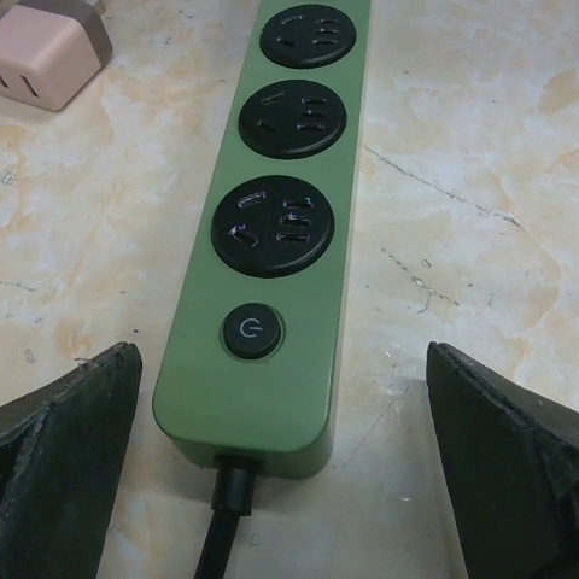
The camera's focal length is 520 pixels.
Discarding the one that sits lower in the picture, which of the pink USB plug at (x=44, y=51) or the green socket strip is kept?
the pink USB plug
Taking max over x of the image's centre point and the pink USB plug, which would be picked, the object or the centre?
the centre
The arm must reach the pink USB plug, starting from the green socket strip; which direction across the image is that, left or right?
left
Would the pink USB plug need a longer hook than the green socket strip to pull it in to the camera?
yes
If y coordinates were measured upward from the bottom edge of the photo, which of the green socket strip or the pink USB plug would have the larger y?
the pink USB plug
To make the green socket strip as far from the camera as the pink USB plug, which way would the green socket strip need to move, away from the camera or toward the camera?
away from the camera
